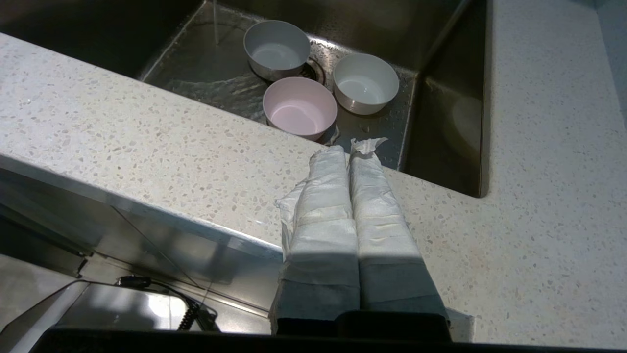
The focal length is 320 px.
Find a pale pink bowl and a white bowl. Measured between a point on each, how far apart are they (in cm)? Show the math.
Pale pink bowl: at (299, 101), depth ~ 55.8 cm
White bowl: at (364, 75), depth ~ 60.9 cm
Offset in the image plane ~ 13.8 cm
Depth offset = 60.9 - 55.8 = 5.1 cm
Distance = sqrt(offset in the image plane**2 + depth offset**2) = sqrt(13.8**2 + 5.1**2) = 14.7 cm
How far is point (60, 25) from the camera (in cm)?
38.9
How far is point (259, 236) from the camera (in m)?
0.225
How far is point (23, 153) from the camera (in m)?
0.224
